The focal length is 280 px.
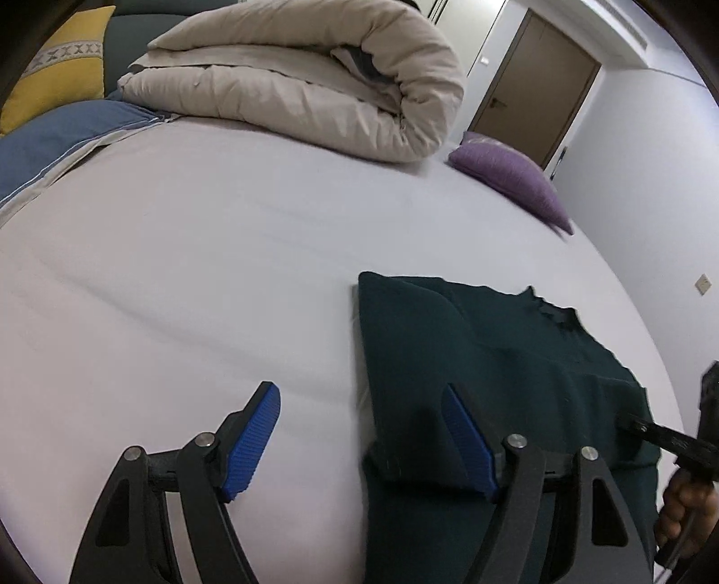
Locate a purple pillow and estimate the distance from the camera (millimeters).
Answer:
[508,175], 620 millimeters

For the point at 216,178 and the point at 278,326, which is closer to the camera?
the point at 278,326

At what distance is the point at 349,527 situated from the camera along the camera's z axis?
0.113m

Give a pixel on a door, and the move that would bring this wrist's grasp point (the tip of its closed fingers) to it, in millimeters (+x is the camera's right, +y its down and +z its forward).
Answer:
(535,103), offset (1791, -2138, 1644)

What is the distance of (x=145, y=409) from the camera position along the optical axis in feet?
0.378

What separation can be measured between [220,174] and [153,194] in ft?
0.317

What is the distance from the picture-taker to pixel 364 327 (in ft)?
0.620

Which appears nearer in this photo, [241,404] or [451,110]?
[241,404]

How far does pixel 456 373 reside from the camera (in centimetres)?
17.0

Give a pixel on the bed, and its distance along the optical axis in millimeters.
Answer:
(180,270), 185 millimeters

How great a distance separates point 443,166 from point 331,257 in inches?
22.24

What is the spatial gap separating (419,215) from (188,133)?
1.563ft

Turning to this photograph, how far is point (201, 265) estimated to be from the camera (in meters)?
0.196

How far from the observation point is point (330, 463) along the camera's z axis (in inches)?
5.33

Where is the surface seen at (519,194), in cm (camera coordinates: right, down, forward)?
(45.1, -32.7, 63.6)

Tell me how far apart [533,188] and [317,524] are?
2.773 feet

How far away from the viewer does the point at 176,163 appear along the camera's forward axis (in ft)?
0.971

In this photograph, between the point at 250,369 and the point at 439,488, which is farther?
the point at 250,369

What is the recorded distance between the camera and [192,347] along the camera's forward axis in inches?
5.97

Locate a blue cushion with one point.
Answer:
(54,135)

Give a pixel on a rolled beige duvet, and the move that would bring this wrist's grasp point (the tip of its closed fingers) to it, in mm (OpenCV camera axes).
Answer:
[315, 86], offset (-90, -481, 278)

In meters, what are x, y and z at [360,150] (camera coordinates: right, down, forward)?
(0.000, -0.292, 0.444)
